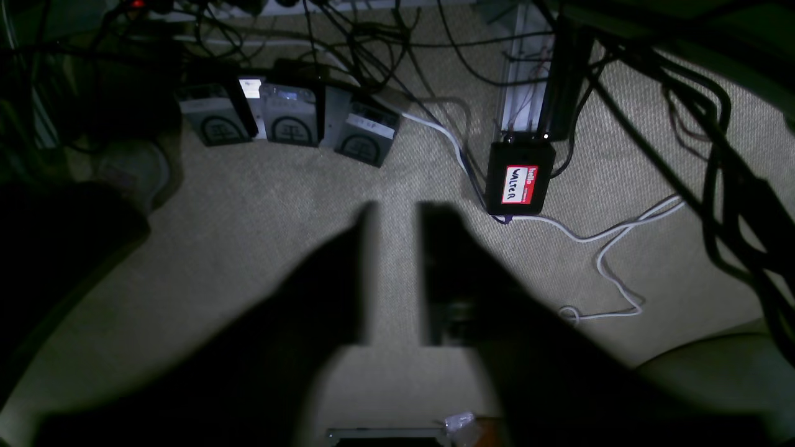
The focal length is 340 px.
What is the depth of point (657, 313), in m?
0.863
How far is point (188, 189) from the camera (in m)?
0.652
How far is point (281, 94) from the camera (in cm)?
51.3
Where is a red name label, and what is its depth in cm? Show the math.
Pixel: (521, 184)
Opposite edges: (516, 204), (522, 165)
Size in the image = √((522 - 516)² + (204 - 165)²) = 39 px
Real size ≈ 6.9 cm
Depth = focal length · real size / size in the image = 340 · 6.9 / 39 = 60.2 cm
